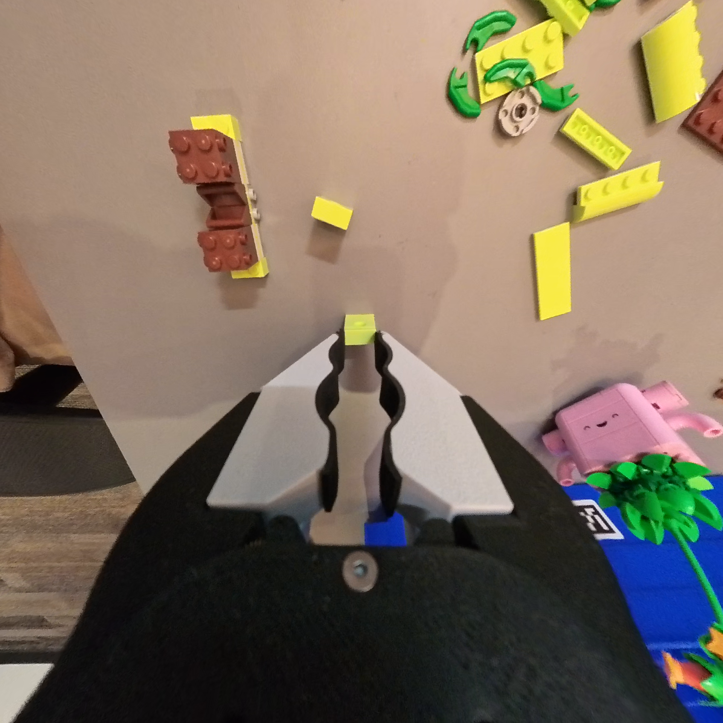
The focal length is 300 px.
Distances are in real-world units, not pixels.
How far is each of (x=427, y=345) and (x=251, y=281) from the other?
0.106m

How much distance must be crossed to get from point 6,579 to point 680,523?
2592mm

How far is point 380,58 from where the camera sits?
0.121 meters

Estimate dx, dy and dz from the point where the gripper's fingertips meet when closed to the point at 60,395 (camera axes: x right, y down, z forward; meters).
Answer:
(-0.341, 0.053, 0.191)

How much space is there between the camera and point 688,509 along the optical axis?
5.16 inches

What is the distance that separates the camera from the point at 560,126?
0.131m

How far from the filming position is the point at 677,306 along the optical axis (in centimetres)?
17.1

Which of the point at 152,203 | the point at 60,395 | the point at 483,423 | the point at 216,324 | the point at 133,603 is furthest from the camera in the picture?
the point at 60,395

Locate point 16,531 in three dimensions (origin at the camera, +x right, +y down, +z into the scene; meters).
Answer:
(-1.515, 0.744, 1.330)

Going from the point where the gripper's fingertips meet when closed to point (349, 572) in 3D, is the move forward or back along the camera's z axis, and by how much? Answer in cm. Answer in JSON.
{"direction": "back", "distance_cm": 10.2}

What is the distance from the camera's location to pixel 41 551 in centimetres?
140.9

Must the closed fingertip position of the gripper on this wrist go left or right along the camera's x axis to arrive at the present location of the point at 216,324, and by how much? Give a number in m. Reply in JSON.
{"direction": "left", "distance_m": 0.083}

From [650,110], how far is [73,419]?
1.277ft

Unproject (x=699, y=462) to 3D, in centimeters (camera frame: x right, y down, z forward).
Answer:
(16.7, 5.0, 15.0)

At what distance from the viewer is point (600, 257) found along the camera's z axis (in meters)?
0.158

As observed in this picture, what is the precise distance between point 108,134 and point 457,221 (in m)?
0.161

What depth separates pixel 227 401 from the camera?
20.0 centimetres

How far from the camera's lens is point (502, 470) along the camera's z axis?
71 mm

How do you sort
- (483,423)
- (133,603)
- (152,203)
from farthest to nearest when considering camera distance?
1. (152,203)
2. (483,423)
3. (133,603)

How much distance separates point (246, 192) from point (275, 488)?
0.126 metres

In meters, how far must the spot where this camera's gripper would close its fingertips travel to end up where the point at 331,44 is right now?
0.115

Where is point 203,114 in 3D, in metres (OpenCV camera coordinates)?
(-0.067, -0.104, 0.128)

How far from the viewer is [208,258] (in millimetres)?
126

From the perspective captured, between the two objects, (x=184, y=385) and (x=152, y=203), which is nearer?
(x=152, y=203)

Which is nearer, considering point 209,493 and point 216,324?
point 209,493

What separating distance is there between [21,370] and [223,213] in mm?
401

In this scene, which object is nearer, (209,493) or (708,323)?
(209,493)
